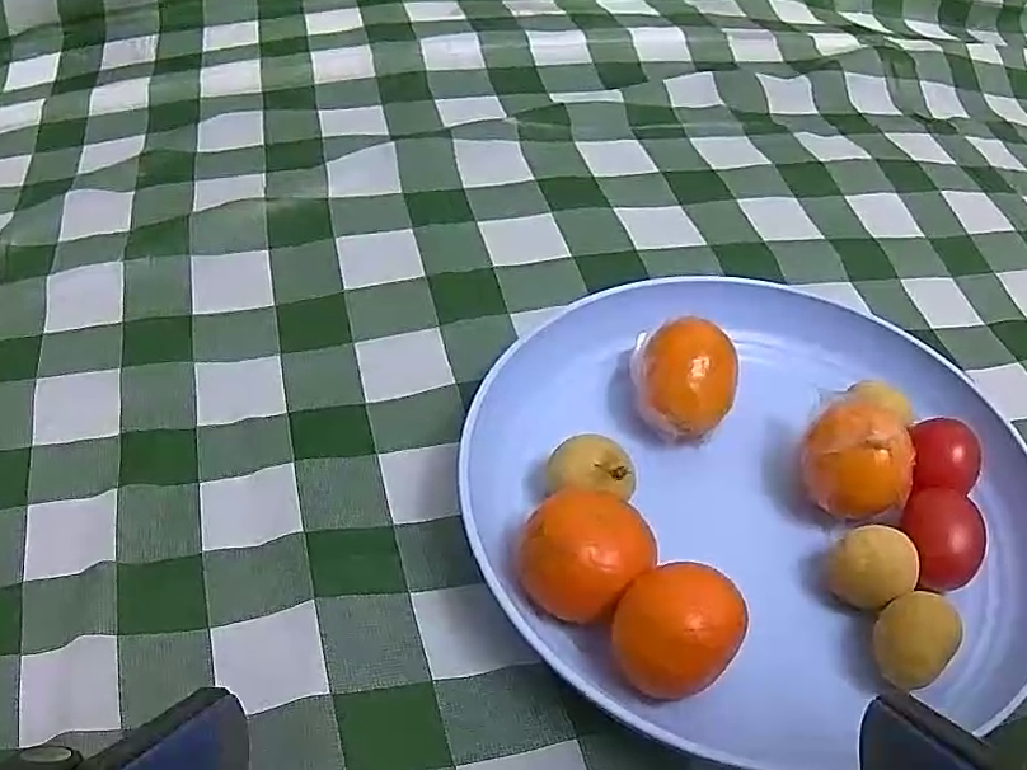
how wide would u say the orange fruit at pixel (681, 623) is
Use mm.
Answer: 38
If you stretched a string from the light blue plate at pixel (723, 502) straight to the checked cloth at pixel (251, 15), how long would it be (mm)?
Answer: 427
Next: the light blue plate at pixel (723, 502) or the checked cloth at pixel (251, 15), which is closer to the camera?
Answer: light blue plate
